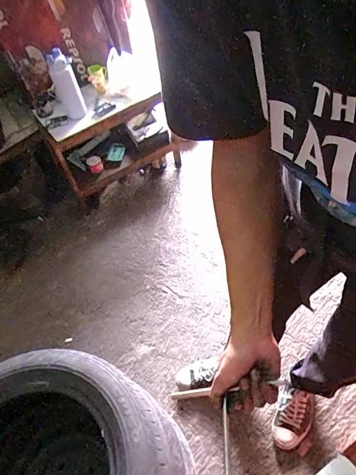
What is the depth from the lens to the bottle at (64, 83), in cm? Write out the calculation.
Edges: (54, 47), (77, 119)
Actual size across the view ≈ 32.9 cm
Size in the image = sqrt((77 - 54)^2 + (119 - 47)^2) = 76 px
Focal length ≈ 360 px
Distance = focal length * actual size / size in the image = 360 * 32.9 / 76 = 155.8 cm
